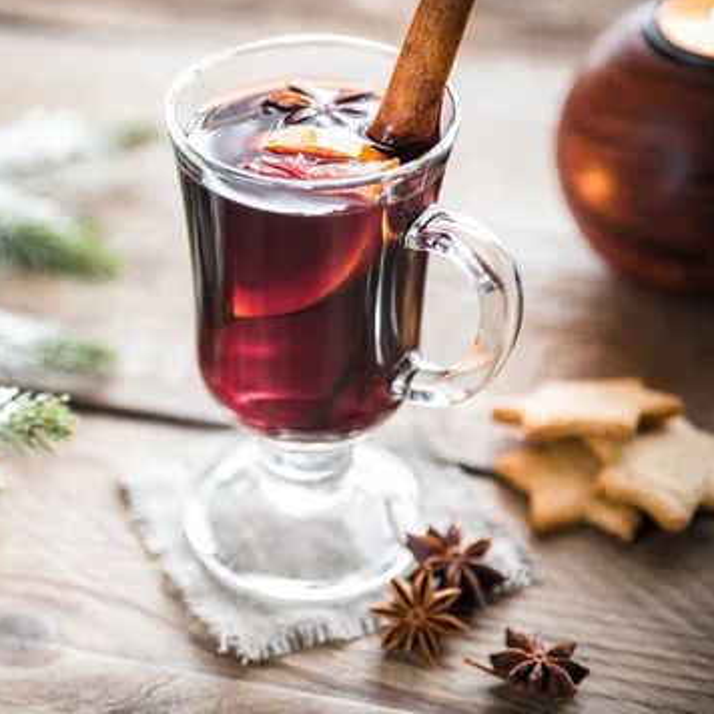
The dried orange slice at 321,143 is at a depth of 50cm.
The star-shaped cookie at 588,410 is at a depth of 57cm.
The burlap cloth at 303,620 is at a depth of 54cm.
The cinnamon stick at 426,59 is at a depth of 50cm.
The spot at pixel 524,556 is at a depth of 55cm.
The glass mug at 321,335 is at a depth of 51cm.
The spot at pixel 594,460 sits 57cm from the camera.
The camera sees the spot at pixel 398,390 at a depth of 53cm.
